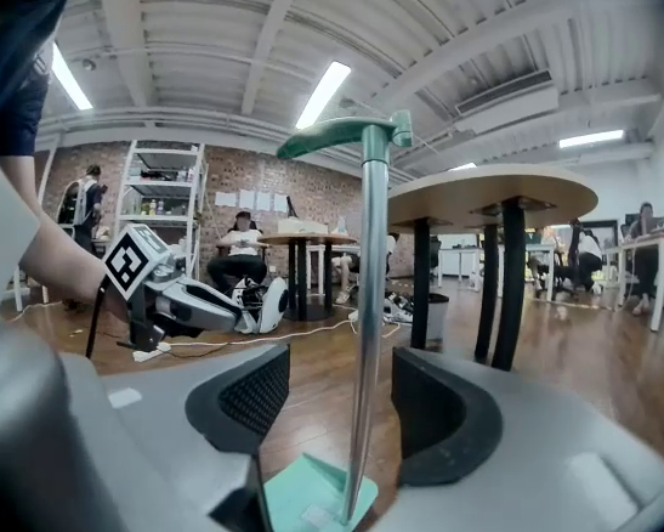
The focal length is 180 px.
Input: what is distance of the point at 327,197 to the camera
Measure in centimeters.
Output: 322.6 centimeters
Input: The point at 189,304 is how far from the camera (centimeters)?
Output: 18.5 centimeters
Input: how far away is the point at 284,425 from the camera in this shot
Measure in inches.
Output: 19.0 inches
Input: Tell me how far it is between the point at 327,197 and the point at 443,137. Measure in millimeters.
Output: 2266 millimeters
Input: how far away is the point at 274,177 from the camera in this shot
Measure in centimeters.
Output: 276.3 centimeters
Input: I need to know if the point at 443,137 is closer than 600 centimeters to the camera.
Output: Yes
